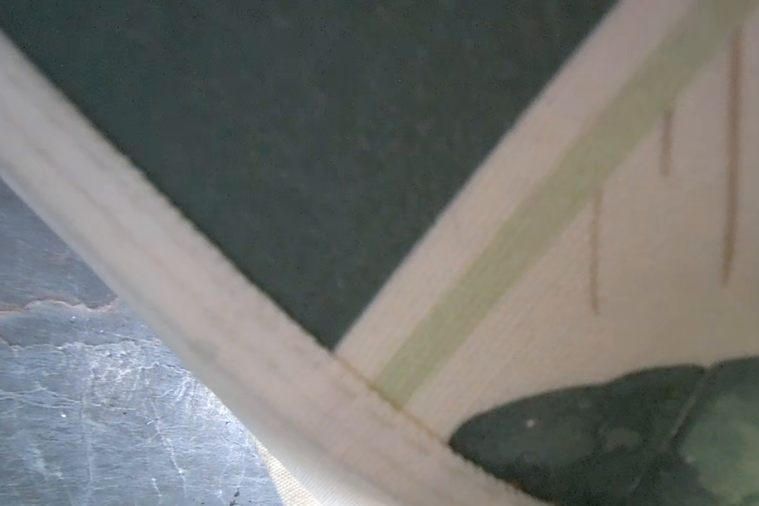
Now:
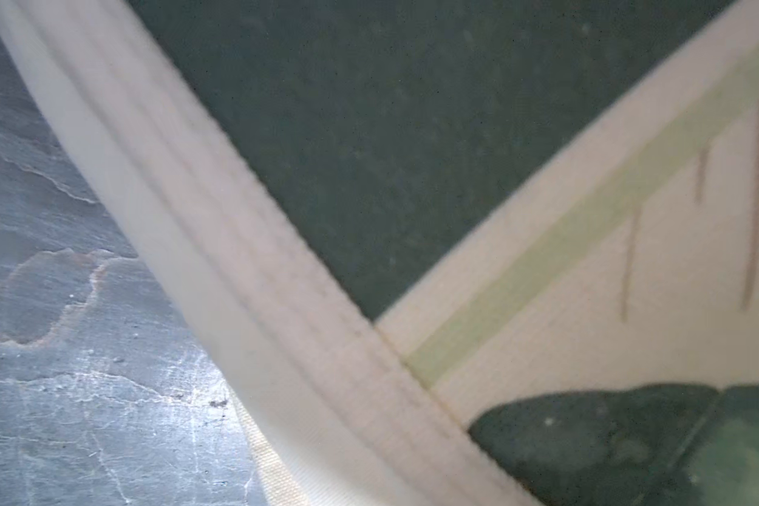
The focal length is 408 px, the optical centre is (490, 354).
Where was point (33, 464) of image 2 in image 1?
[95, 429]
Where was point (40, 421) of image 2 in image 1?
[103, 387]
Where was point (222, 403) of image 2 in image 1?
hidden
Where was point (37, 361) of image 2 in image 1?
[104, 325]
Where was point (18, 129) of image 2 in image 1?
hidden
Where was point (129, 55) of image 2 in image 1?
moved
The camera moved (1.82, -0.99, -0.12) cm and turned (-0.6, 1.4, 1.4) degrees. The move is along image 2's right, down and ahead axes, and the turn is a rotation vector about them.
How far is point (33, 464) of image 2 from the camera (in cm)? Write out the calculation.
In image 1: (95, 429)
Lens distortion: small
Without the rotation = (95, 429) rotated by (0.6, -1.4, -1.4) degrees = (78, 436)
Disparity in x = 78 - 33 = 45 px
Pixels from centre = 78 - 490 = -412 px
Depth = (focal length * move right - pixels from centre * move ahead) / disparity = (408 * 1.82 - (-412) * (-0.12)) / 45 = (742.56 - 49.44) / 45 = 693.12 / 45 = 15.4 cm
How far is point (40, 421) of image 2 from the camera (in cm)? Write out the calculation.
In image 1: (103, 387)
Lens distortion: small
Without the rotation = (103, 387) rotated by (0.6, -1.4, -1.4) degrees = (85, 393)
Disparity in x = 85 - 40 = 45 px
Pixels from centre = 85 - 490 = -405 px
Depth = (focal length * move right - pixels from centre * move ahead) / disparity = (408 * 1.82 - (-405) * (-0.12)) / 45 = (742.56 - 48.6) / 45 = 693.96 / 45 = 15.4 cm
